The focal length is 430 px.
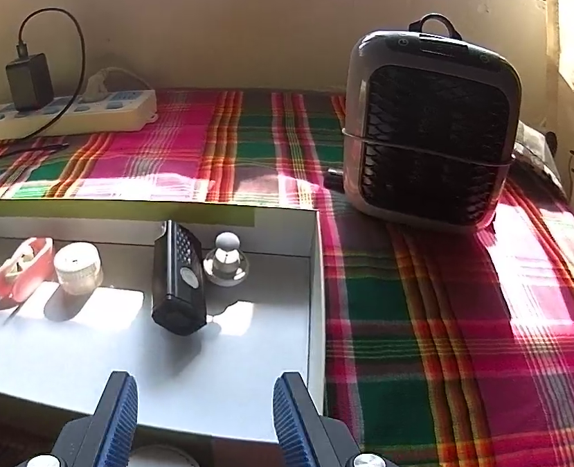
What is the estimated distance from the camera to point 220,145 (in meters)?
0.406

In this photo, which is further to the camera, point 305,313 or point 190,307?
point 305,313

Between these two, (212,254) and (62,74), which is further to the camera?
(62,74)

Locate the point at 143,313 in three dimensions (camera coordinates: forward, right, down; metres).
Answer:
(0.220, -0.077, 0.043)

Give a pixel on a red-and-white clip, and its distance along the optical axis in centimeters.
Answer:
(25, 276), 21.7 centimeters

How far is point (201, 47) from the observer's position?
20.49 inches

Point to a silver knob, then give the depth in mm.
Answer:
(226, 259), 232 mm

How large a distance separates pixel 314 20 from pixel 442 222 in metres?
0.347

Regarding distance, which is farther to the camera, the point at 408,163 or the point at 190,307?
the point at 408,163

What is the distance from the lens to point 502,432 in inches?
6.91

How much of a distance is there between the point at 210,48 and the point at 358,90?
331mm

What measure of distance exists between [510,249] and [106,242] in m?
0.296

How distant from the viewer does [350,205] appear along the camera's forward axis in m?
0.323

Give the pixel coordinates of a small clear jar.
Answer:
(77, 269)

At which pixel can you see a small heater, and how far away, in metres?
[430, 131], 0.257 metres

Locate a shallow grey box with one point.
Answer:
(302, 311)

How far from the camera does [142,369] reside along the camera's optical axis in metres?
0.190

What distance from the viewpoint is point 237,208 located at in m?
0.250

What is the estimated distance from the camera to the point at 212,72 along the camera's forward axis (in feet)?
1.774

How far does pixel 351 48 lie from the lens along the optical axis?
52.4 cm

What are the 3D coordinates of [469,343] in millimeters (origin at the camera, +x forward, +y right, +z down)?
(221, 106, 58)

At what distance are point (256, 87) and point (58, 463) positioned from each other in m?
0.546
